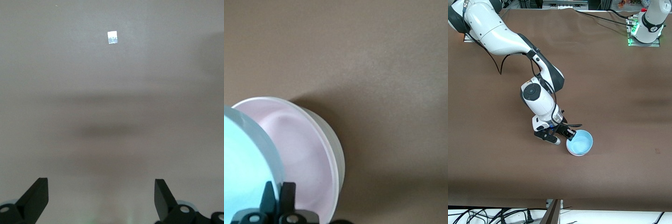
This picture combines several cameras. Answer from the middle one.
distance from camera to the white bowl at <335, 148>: 22 cm.
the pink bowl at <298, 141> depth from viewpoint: 25 cm.
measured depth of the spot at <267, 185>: 15 cm.
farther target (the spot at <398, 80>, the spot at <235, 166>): The spot at <398, 80>.
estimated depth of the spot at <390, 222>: 23 cm.
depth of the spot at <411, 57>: 21 cm.
